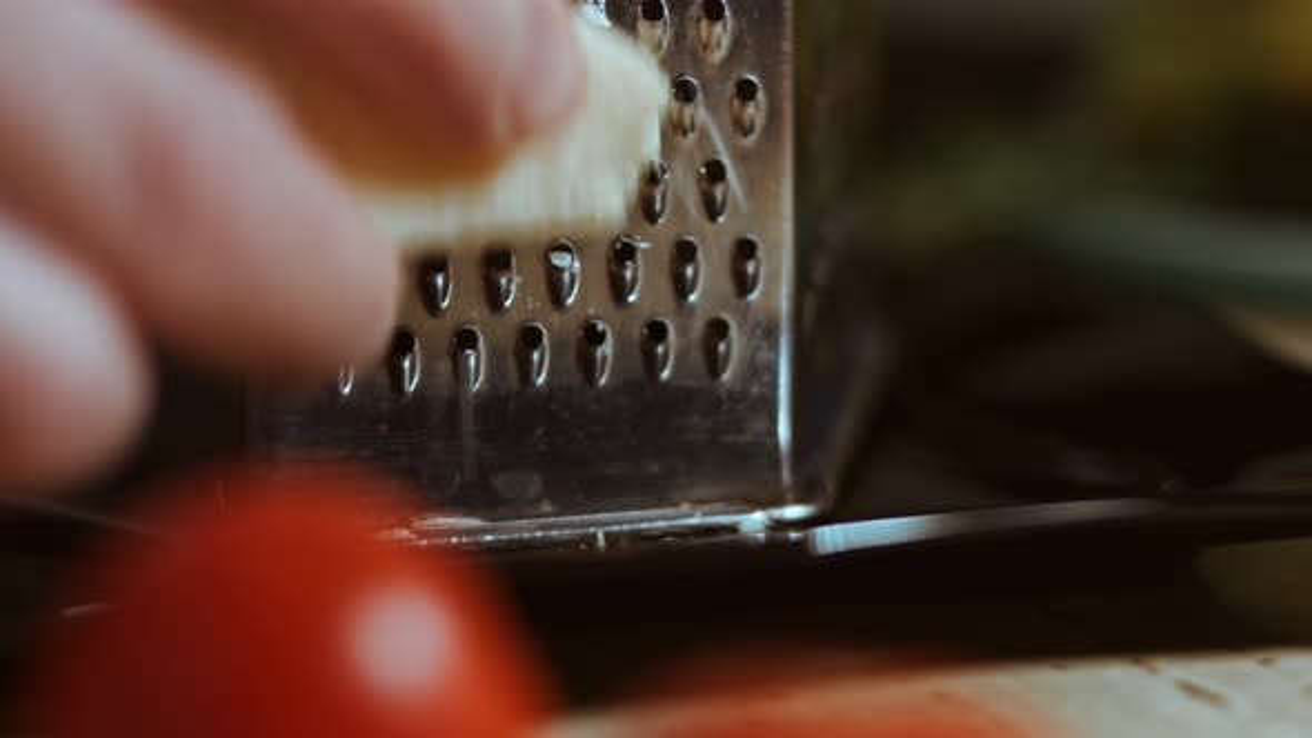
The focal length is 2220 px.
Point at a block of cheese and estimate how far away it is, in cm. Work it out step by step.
Pixel: (548, 165)
Edges: (399, 243), (666, 94)
Span in the image = sqrt((666 - 399)^2 + (243 - 94)^2) = 306 px
Actual span ≈ 4.0 cm
Depth = focal length * actual span / span in the image = 2220 * 4.0 / 306 = 29.0 cm
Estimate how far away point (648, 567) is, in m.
0.309
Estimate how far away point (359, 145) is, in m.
0.270
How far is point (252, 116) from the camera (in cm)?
25.7
